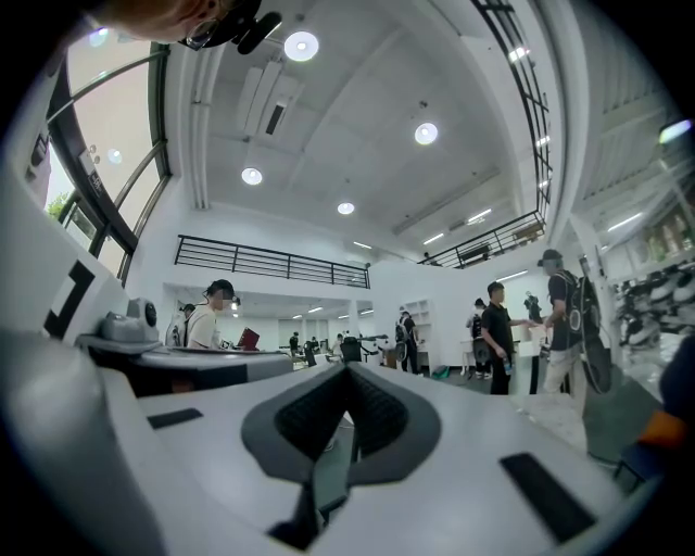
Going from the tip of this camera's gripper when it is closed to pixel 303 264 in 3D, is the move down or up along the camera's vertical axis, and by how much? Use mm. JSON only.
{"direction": "up", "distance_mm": 533}

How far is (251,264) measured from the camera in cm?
386.9

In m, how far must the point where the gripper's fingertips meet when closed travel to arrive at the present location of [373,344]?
4.601

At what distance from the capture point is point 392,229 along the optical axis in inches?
275.44

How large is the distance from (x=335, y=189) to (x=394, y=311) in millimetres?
4231

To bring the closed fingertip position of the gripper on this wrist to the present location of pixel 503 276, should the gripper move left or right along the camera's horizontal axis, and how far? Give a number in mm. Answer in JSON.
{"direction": "right", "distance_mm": 3714}

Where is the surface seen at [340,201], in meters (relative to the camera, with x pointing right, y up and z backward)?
(-0.348, 2.711, -5.243)

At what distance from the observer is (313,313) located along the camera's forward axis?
5.490 m

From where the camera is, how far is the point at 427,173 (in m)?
4.248

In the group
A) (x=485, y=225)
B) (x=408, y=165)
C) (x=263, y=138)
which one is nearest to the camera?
(x=263, y=138)

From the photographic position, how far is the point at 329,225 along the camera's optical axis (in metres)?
5.663

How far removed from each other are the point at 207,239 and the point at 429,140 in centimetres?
595.6

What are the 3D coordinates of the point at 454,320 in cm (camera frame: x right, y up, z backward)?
(249.4, -96.6, -348.5)

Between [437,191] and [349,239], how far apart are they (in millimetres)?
3629

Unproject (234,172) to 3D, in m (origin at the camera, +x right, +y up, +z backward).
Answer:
(-3.250, 3.033, -3.483)

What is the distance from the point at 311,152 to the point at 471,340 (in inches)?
233.37

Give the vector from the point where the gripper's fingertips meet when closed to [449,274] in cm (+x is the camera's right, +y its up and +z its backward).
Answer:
(254.8, 22.2, -374.0)

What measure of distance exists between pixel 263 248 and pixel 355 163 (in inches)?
138.96

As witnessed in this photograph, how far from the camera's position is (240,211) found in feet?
13.825

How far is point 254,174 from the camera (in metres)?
3.292

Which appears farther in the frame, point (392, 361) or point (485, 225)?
point (485, 225)

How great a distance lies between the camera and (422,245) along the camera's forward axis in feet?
22.315

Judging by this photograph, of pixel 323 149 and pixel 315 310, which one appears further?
pixel 315 310

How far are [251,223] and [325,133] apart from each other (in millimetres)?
3225

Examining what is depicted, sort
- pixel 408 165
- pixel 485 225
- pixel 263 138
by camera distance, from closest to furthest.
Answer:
1. pixel 263 138
2. pixel 408 165
3. pixel 485 225

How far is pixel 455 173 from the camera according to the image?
4128 mm
